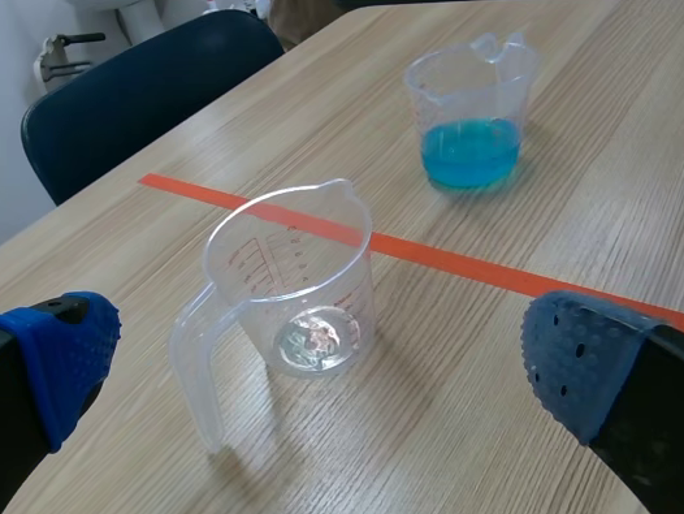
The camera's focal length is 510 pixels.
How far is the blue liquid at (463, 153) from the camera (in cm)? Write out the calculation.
True span ≈ 7.2 cm
Edges: (421, 155), (518, 152)
Span in the image = √((518 - 421)² + (155 - 152)²) = 97 px
Distance = focal length × true span / span in the image = 510 × 7.2 / 97 = 37.9 cm
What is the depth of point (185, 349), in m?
0.26
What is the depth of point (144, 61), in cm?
71.1
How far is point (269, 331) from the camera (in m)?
0.27
